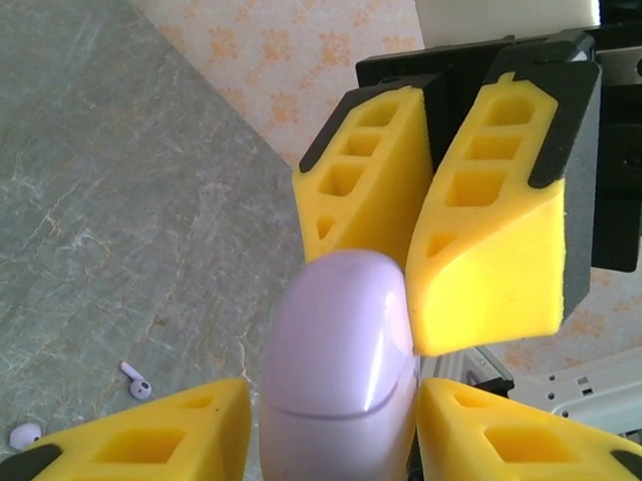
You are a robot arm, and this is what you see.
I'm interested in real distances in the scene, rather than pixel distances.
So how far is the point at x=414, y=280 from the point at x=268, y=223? About 0.508m.
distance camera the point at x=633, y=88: About 0.120m.
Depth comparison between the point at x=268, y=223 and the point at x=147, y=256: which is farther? The point at x=268, y=223.
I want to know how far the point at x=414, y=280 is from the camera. About 0.083m.
